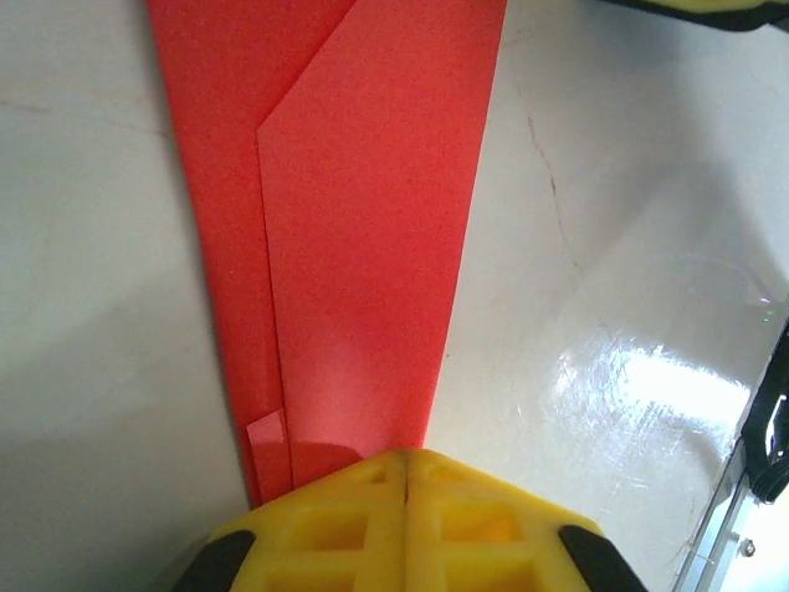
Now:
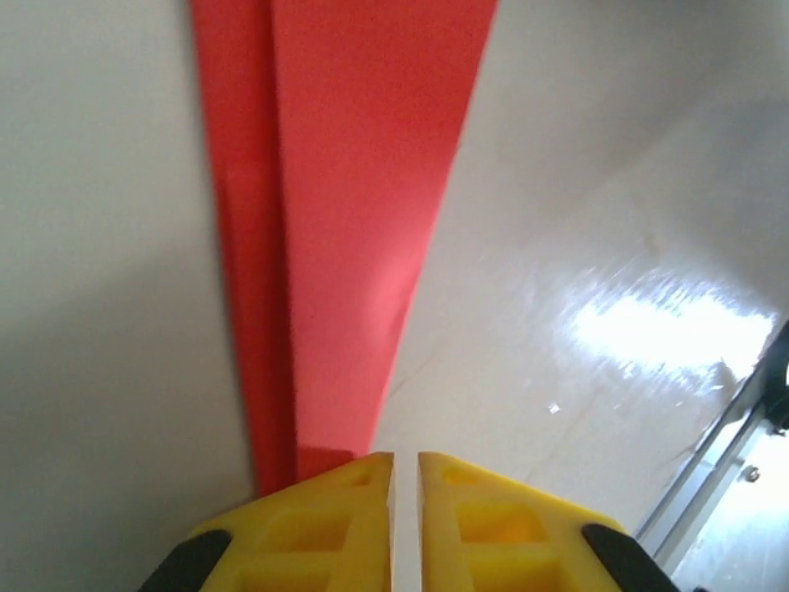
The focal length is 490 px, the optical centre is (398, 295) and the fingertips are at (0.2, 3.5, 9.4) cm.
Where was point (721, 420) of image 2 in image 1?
[711, 505]
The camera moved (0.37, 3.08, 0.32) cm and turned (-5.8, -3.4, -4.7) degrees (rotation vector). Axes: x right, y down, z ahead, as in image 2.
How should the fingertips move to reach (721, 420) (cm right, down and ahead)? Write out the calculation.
In image 1: (711, 505)
Lens distortion: small
With the camera's turn undone = (711, 505) rotated by (5.8, 3.4, 4.7) degrees = (723, 481)
Disparity in y = 481 − 420 = 61 px
Pixels from centre = 481 − 295 = 186 px
Depth = (focal length × move down − pixels from centre × move ahead) / disparity = (490 × 3.08 − 186 × 0.32) / 61 = (1509.2 − 59.52) / 61 = 1449.68 / 61 = 23.8 cm
Right of the camera ≈ 15.9 cm
Down from the camera ≈ 6.2 cm
Offset = (right, down, depth) − fingertips = (15.9, 6.2, 23.8) − (0.2, 3.5, 9.4) = (15.7, 2.7, 14.4) cm
Between the fingers? no
